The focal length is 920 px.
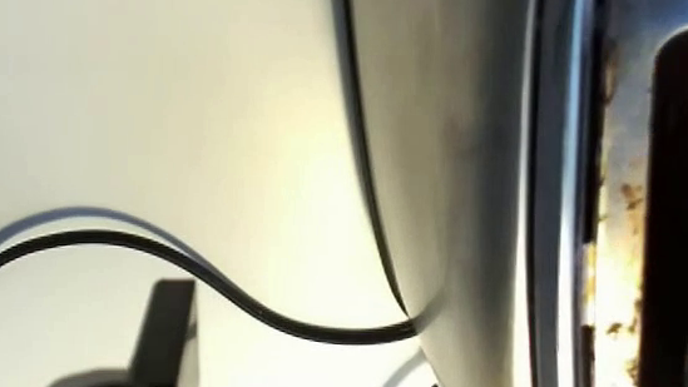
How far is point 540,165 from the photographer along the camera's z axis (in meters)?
0.191

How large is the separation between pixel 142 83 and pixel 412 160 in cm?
14.4

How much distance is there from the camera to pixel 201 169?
384 millimetres

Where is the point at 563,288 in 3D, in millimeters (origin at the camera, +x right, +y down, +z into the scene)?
(47, 21, 204)

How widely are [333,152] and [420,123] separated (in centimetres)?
13.6

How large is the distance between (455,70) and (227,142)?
0.184 metres

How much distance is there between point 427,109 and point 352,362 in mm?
224

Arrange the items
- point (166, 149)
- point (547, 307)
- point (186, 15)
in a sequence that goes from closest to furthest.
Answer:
1. point (547, 307)
2. point (186, 15)
3. point (166, 149)

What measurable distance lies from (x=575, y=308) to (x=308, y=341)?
23.7 cm

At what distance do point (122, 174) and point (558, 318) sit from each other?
227 mm

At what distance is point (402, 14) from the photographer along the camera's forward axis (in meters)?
0.255

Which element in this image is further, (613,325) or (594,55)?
(613,325)

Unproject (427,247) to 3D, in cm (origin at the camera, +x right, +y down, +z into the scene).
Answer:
(2.4, 1.6, 26.7)

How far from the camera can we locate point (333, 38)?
1.192 ft

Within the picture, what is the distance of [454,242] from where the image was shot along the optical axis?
0.235 metres

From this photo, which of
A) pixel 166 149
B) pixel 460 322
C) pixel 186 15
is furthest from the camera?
pixel 166 149

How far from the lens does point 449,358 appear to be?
10.66 inches

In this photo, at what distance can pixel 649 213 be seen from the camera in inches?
7.92

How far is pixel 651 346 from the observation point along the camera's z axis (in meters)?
0.220

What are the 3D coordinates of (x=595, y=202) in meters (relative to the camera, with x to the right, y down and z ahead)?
(0.052, 0.002, 0.195)

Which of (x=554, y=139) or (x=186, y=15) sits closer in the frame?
(x=554, y=139)

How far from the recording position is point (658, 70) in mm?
185

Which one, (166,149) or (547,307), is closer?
(547,307)
